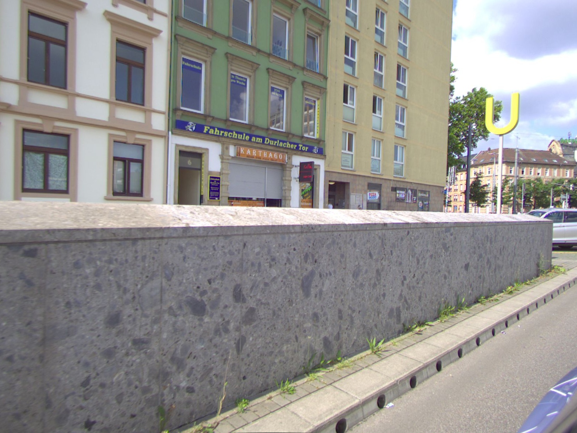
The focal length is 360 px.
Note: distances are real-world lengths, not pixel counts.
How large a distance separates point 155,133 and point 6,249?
12.5 m

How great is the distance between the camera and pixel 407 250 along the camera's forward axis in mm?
4152

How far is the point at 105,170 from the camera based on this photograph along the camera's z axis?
40.1 ft

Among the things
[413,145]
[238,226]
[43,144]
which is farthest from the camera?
[413,145]

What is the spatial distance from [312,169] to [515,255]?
11.5 m

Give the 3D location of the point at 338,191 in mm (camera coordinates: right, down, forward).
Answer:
(3142, -1507, 22707)

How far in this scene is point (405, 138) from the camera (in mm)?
25663

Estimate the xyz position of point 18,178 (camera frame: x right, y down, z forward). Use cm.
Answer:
(-817, -112, 1052)

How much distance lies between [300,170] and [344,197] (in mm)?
4988

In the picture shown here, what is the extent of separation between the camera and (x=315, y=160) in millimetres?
19494

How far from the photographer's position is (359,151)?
21909 mm

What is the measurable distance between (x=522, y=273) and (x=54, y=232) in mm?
7999

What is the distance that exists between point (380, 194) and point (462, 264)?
63.0 feet

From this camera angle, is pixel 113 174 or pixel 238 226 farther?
pixel 113 174

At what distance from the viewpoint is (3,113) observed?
10164mm

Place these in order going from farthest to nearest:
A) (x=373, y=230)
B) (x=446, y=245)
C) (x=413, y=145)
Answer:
(x=413, y=145) → (x=446, y=245) → (x=373, y=230)

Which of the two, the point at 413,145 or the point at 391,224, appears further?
the point at 413,145

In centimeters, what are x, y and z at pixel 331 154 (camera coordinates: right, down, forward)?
(242, -336, 2019)

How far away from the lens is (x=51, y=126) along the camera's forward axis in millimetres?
10992

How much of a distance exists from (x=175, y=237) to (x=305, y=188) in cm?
1747

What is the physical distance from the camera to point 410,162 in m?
26.2

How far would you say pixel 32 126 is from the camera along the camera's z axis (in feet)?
35.1

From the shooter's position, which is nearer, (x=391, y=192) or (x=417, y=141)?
(x=391, y=192)
